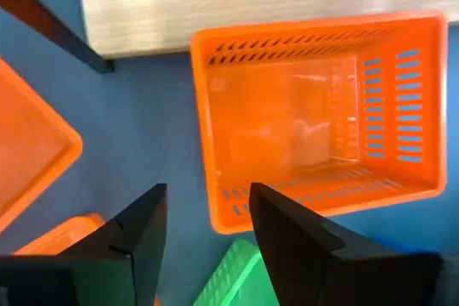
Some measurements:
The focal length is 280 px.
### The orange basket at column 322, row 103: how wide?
14.2 centimetres

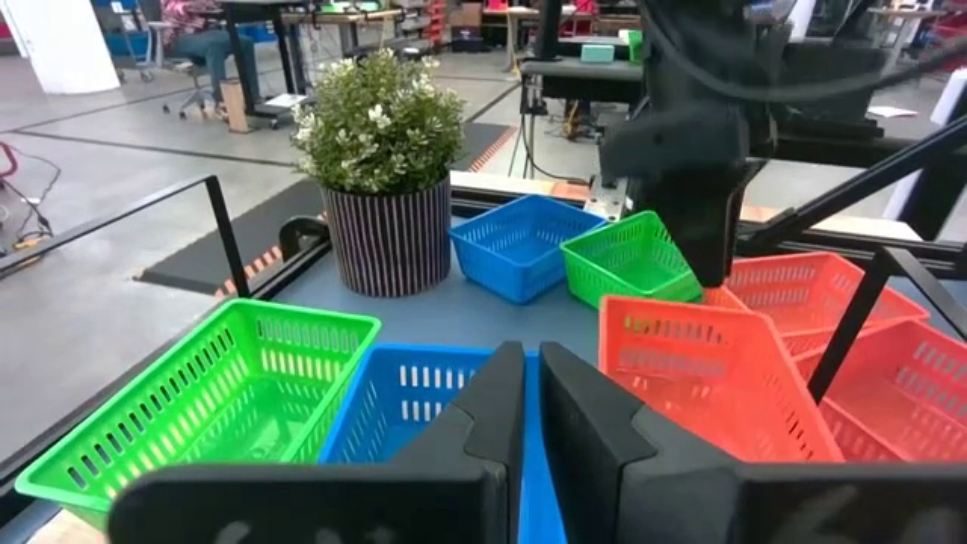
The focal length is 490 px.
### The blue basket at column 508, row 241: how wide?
17.0 centimetres

